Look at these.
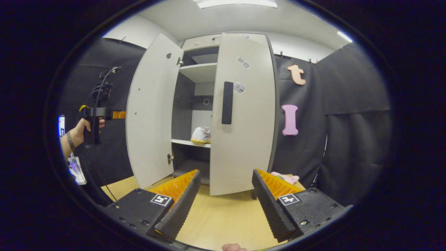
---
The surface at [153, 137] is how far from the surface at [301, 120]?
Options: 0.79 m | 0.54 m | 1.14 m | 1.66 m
1.14 m

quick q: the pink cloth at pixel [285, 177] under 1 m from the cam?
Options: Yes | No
Yes

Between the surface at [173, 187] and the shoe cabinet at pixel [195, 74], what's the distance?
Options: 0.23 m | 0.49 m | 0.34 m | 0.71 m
0.71 m

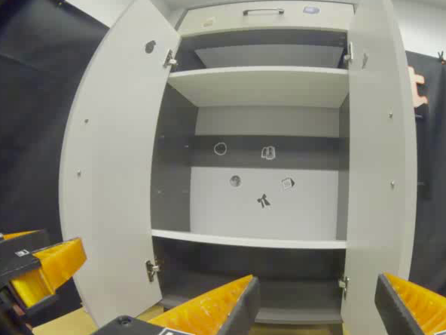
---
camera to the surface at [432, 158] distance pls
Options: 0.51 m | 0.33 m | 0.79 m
0.79 m

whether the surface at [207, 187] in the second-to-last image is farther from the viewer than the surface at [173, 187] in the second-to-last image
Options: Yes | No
Yes

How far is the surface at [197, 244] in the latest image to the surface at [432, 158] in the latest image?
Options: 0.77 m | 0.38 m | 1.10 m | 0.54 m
1.10 m

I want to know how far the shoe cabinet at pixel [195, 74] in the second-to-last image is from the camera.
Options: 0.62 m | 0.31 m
0.62 m

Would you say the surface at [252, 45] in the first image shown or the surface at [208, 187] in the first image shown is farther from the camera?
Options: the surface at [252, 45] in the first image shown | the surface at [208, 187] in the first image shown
the surface at [208, 187] in the first image shown

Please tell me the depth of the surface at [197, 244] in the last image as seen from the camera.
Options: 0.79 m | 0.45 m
0.79 m

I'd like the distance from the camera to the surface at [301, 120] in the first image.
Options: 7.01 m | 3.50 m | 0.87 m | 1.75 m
0.87 m

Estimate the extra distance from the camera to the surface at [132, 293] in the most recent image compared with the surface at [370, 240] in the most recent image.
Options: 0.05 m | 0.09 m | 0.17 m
0.17 m

